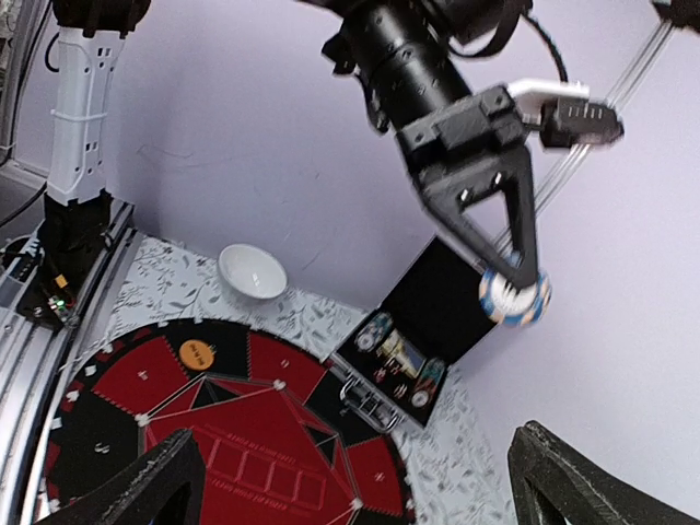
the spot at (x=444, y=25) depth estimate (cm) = 20.1
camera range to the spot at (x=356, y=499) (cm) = 42.6
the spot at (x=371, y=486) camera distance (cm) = 45.6
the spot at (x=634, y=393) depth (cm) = 44.8
